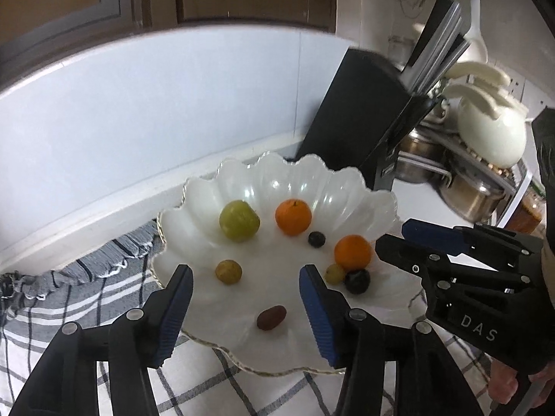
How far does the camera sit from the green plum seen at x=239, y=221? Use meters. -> 0.270
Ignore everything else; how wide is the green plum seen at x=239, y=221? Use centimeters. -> 4.4
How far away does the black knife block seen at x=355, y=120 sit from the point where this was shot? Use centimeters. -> 27.5
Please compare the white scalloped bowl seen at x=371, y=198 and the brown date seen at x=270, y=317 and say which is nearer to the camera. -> brown date
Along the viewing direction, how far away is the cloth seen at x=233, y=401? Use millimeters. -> 160
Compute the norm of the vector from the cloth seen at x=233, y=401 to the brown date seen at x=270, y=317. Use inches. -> 3.6
